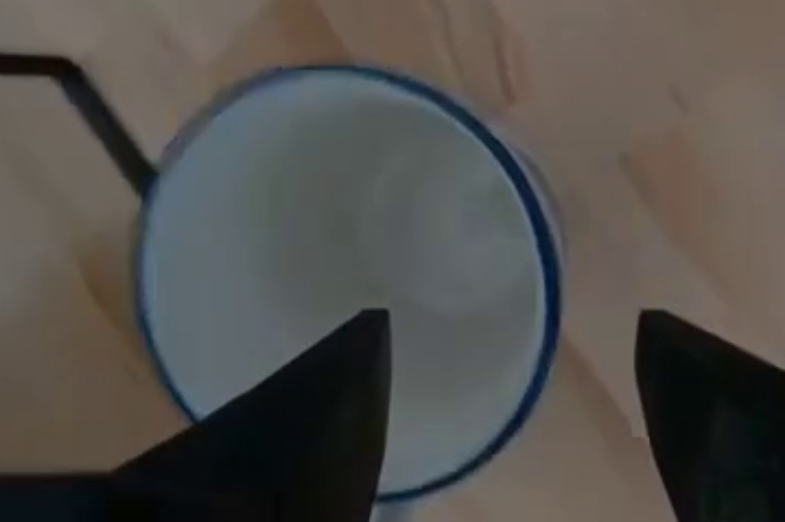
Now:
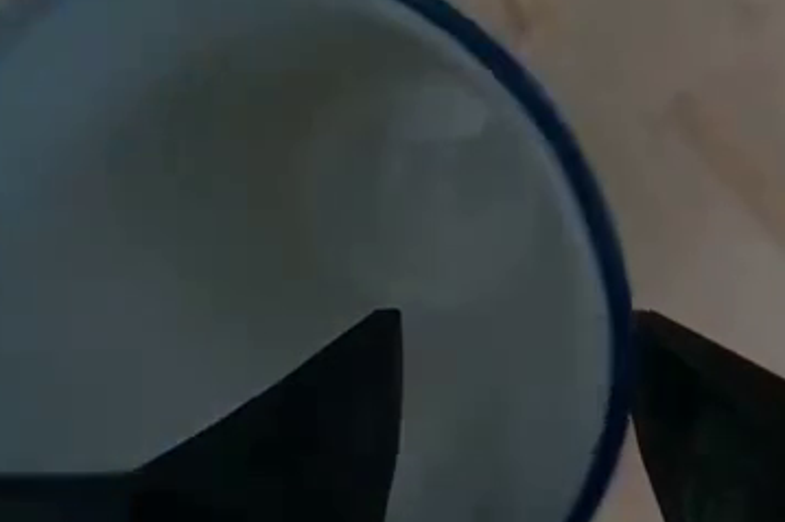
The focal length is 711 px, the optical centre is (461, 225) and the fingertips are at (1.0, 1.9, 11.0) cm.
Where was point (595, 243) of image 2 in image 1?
[544, 269]
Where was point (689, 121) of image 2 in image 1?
[638, 172]
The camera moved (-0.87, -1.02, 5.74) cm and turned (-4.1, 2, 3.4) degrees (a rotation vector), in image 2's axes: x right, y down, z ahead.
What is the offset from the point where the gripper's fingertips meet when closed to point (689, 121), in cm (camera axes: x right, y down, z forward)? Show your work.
Same point in image 1: (638, 172)
Lens distortion: small
Corrected for the turn = (638, 172) rotated by (4.1, -2, -3.4) degrees = (608, 111)
Parallax in x = 608 - 689 = -81 px
Pixels from centre = 608 - 461 = 147 px
Depth = (focal length * move right - pixels from centre * move ahead) / parallax = (711 * (-0.87) - 147 * 5.74) / (-81) = (-618.57 - 843.78) / (-81) = -1462.35 / (-81) = 18.1 cm
Right of the camera = (x - centre x) * depth / focal length = (689 - 461) * 18.1 / 711 = 5.8 cm
Down from the camera = (y - centre y) * depth / focal length = (121 - 225) * 18.1 / 711 = -2.6 cm
From the fingertips = (right, down, depth) - fingertips = (5.8, -2.6, 18.1) - (1.0, 1.9, 11.0) = (4.8, -4.5, 7.1) cm
Would closing now pinch that exact spot? no
